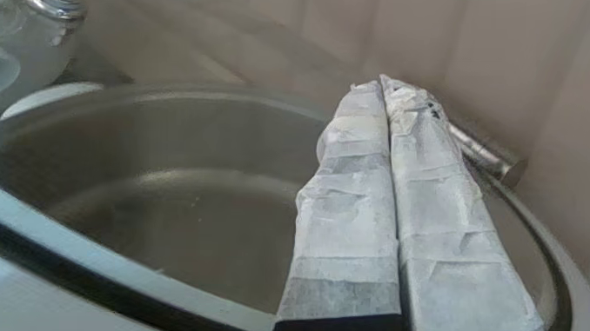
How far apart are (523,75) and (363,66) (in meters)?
0.14

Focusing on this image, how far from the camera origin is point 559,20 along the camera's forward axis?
0.32 meters

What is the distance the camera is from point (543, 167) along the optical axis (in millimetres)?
371

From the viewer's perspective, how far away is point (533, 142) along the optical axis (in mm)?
370

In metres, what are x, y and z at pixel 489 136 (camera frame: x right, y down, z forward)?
(0.137, -0.020, 0.384)

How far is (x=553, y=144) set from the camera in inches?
14.13

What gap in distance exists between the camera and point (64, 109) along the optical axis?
0.37 metres

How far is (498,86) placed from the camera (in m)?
0.37

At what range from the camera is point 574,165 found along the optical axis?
0.35 meters

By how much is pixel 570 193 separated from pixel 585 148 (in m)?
0.04

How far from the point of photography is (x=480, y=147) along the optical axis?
14.78 inches

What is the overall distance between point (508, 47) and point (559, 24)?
1.52 inches

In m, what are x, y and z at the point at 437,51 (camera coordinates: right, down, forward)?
(0.105, -0.085, 0.401)
